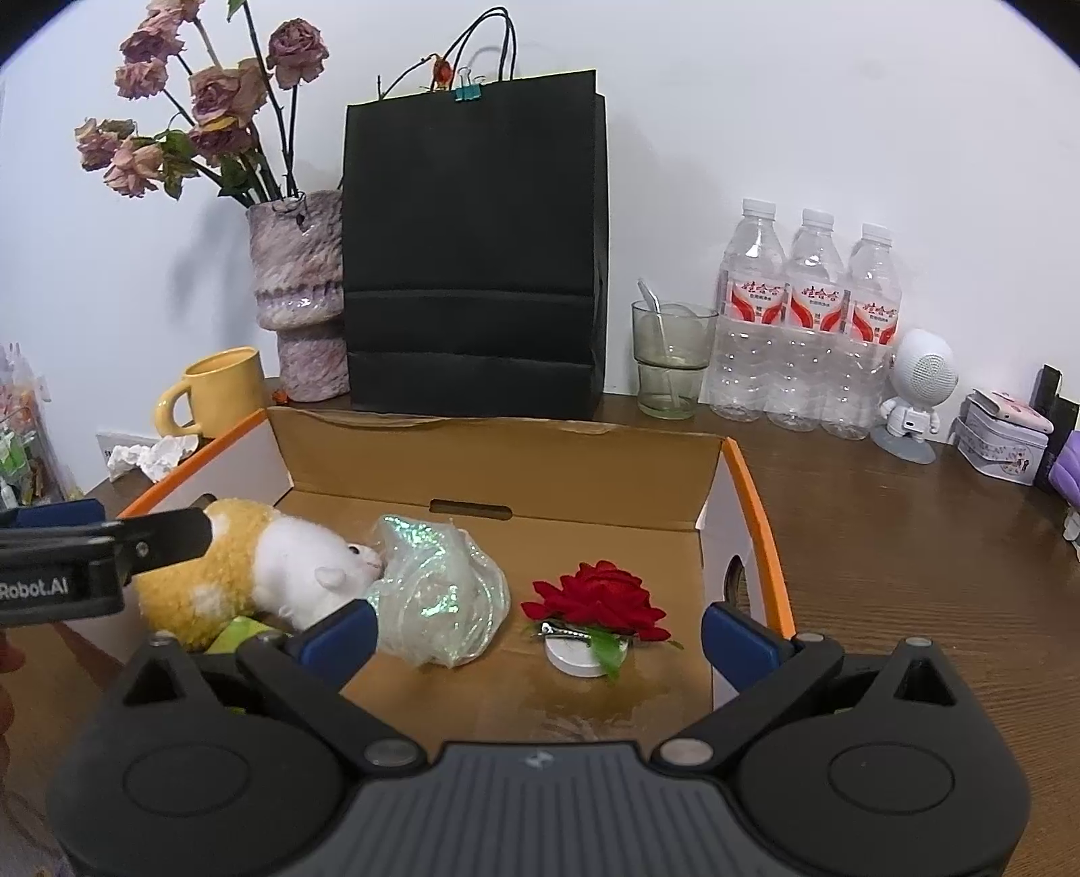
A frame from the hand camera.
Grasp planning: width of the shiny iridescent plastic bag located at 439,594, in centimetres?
6.5 centimetres

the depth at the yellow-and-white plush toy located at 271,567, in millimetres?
226 millimetres

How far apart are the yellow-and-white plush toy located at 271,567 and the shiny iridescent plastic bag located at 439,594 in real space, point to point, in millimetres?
96 millimetres

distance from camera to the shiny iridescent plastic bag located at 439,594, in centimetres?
20.7 centimetres

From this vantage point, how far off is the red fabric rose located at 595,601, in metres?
0.210 metres

